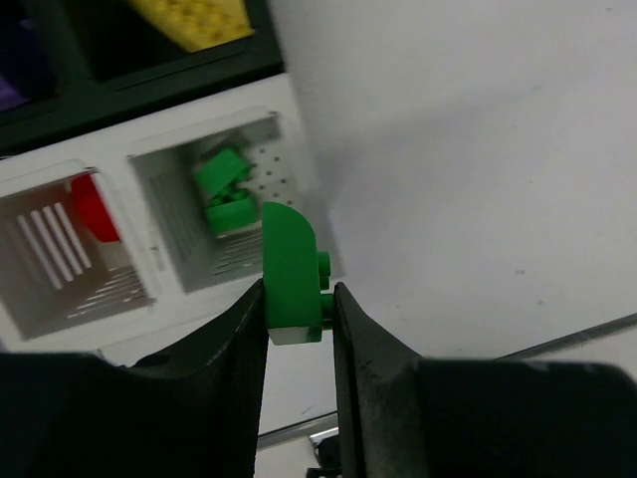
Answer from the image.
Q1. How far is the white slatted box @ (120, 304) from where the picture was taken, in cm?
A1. 22.2 cm

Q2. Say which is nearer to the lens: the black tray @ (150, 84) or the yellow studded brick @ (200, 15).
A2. the black tray

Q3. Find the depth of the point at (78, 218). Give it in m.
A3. 0.288 m

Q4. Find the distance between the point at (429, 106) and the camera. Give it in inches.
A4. 12.4 in

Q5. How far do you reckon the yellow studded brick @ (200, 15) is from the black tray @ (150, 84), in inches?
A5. 2.7 in

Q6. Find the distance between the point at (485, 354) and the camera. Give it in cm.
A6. 38.5 cm

